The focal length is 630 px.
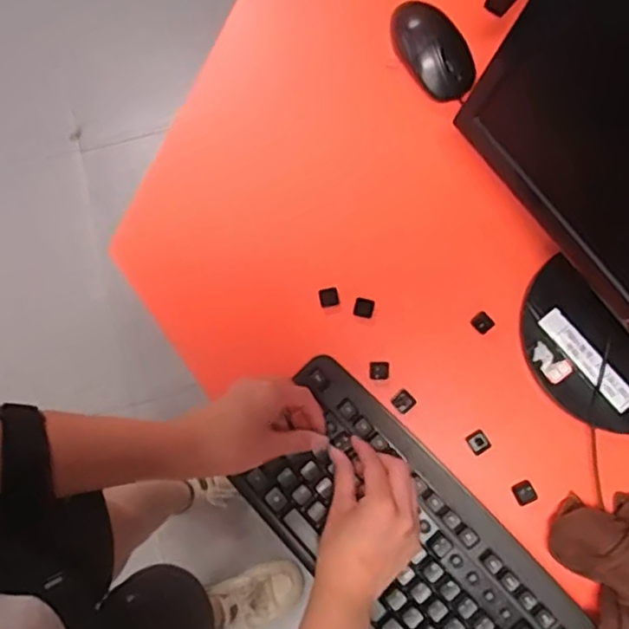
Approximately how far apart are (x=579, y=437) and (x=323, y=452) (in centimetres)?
23.1

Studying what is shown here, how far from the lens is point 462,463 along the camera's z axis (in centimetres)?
55.8

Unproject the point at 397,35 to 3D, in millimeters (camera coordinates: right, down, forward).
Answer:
(84, -284, 637)

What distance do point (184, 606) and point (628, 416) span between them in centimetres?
45.9

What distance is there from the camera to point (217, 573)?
4.264ft

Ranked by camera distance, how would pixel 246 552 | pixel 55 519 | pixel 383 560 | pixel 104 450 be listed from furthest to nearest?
pixel 246 552 → pixel 55 519 → pixel 383 560 → pixel 104 450

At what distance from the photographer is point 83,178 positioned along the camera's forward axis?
1712 millimetres

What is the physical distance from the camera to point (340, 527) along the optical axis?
474 millimetres

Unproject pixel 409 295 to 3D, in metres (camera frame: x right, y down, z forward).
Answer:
(0.089, -0.018, 0.590)

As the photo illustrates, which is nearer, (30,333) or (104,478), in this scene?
(104,478)

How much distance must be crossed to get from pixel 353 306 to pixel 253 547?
0.90m

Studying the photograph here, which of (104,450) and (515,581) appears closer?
(104,450)

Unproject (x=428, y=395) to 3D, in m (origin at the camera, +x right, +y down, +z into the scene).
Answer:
(0.104, 0.074, 0.573)

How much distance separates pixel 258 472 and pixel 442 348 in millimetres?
201

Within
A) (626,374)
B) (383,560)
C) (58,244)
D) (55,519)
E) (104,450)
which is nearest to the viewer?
(104,450)

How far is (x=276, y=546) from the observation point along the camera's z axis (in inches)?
51.87

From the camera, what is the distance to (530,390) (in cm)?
56.8

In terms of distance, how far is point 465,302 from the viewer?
0.59 meters

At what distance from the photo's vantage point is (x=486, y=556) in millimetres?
523

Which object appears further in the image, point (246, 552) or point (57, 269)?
point (57, 269)

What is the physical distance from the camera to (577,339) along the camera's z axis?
574 millimetres

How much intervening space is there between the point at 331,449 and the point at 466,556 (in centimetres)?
14.5

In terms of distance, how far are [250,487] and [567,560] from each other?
27.3cm
